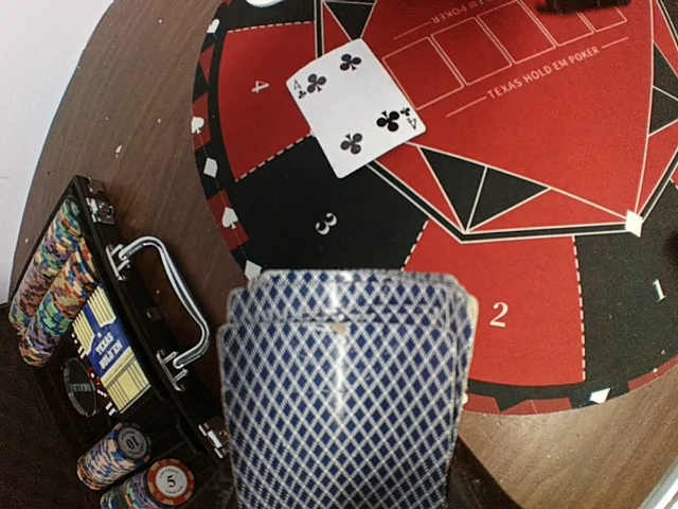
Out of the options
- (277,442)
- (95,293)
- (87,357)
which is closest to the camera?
(277,442)

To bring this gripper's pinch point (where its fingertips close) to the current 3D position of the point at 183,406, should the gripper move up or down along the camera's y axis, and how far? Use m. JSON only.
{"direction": "down", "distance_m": 0.045}

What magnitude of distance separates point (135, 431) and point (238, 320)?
274mm

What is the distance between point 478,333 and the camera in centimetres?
19.4

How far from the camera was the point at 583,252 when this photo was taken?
7.00 inches

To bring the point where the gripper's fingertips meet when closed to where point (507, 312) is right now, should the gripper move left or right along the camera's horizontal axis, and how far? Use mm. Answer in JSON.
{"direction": "right", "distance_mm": 90}

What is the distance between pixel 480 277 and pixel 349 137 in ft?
0.378

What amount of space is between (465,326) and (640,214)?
0.616 ft

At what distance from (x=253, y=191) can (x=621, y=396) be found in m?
0.278

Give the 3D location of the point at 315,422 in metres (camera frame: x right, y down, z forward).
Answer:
(-0.007, 0.030, 0.063)

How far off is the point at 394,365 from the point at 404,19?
23.4 cm

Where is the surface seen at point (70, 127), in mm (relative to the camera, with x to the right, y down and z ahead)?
(-314, -154, 297)

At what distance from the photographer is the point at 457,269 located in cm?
19.7

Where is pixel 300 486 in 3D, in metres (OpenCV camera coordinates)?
(-0.010, 0.045, 0.063)

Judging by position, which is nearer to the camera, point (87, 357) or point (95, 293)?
point (95, 293)

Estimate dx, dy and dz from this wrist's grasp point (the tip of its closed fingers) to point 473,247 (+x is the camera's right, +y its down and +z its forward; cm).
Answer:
(7.0, -6.2, 10.2)

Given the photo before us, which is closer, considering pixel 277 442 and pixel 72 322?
pixel 277 442

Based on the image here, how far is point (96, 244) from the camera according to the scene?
9.19 inches

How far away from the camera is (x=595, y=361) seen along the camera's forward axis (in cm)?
17.5

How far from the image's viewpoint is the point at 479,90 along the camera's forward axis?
19.2 cm

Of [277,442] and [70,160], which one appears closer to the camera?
[277,442]

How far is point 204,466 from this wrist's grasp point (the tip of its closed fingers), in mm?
217

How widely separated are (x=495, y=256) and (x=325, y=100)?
143 mm

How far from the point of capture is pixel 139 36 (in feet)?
0.889

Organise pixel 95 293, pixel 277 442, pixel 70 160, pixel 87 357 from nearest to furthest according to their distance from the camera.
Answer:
pixel 277 442
pixel 95 293
pixel 87 357
pixel 70 160

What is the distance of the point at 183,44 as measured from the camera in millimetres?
253

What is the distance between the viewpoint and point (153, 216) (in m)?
0.257
